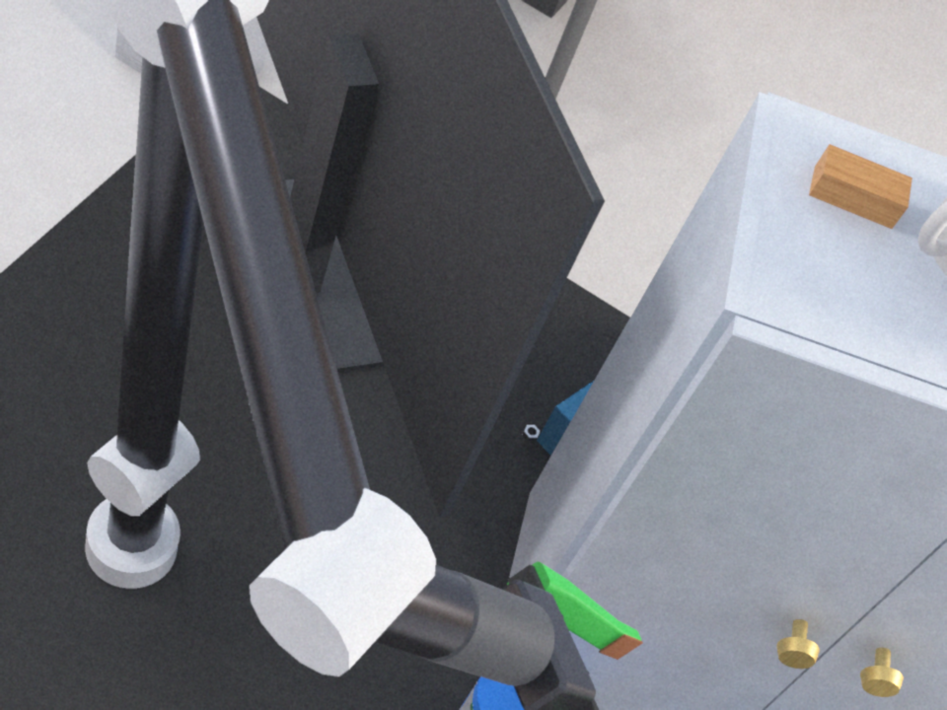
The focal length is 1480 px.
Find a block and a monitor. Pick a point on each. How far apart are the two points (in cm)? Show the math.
Block: at (860, 186), depth ≈ 84.9 cm
Monitor: at (430, 203), depth ≈ 108.5 cm
Offset in the image plane ≈ 25.4 cm
Depth offset = 108.5 − 84.9 = 23.6 cm
Distance = √(offset in the image plane² + depth offset²) = √(25.4² + 23.6²) = 34.7 cm
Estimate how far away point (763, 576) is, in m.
0.960
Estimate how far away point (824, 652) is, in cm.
102.0
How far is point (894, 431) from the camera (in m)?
0.819
